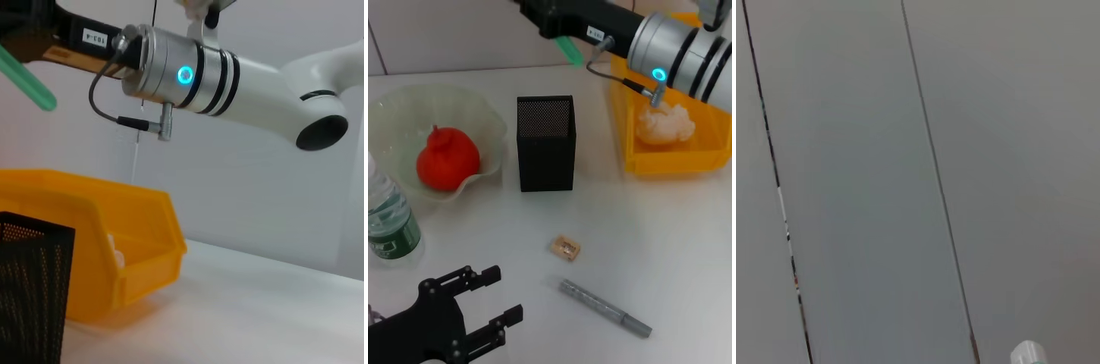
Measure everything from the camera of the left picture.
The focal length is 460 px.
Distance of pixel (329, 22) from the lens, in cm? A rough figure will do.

about 78 centimetres

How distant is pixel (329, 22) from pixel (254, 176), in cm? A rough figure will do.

about 29 centimetres

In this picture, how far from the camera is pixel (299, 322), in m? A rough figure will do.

about 0.52 metres

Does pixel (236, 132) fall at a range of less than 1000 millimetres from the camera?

yes

